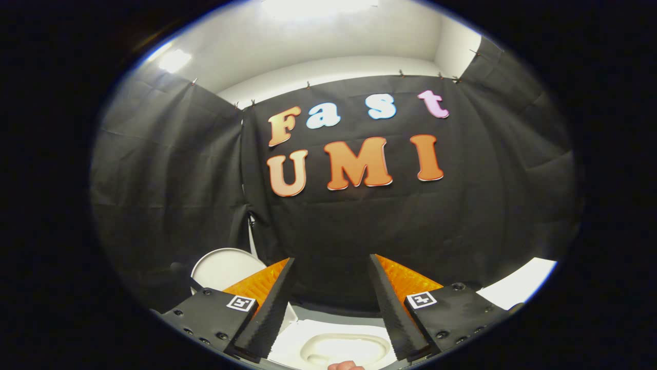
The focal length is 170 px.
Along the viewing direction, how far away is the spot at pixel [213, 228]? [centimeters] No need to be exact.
91 cm.
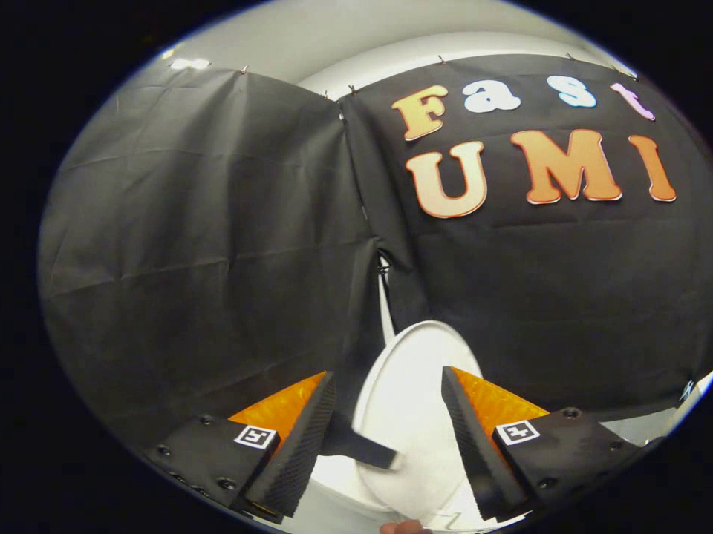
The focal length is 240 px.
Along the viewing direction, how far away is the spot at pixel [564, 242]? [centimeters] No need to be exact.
63 cm.
